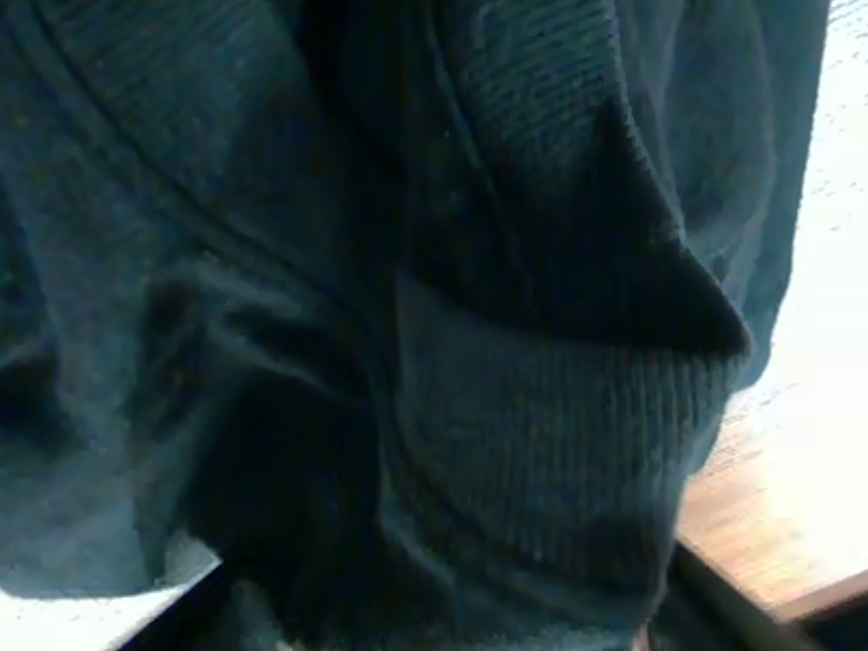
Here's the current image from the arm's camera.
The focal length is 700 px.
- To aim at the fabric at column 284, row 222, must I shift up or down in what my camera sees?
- Up.
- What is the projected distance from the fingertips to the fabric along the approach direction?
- Approx. 0.026m.
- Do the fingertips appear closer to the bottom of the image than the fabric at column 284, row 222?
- Yes.
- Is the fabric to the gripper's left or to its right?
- Left.
